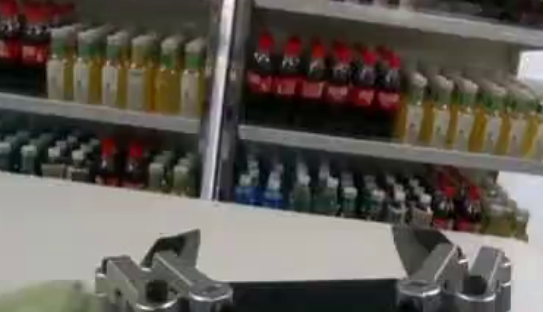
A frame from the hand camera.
How far away from the viewer does pixel (x=163, y=135) sit?
(1) 3.90 m
(2) 1.56 m
(3) 0.98 m
(4) 2.46 m
(2)
So how far away from us is pixel (x=464, y=175) in this picture?
(1) 4.88 m
(2) 1.54 m
(3) 2.74 m
(4) 0.86 m
(2)
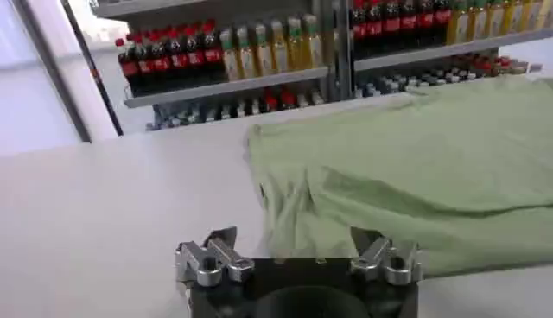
How far away from the viewer does the T-shirt seen at (x=415, y=173) sit?
(1) 0.32 m
(2) 0.71 m
(1)
So how far away from us is pixel (x=534, y=33) in this picture?
(1) 1.22 m
(2) 0.57 m
(3) 0.26 m
(1)
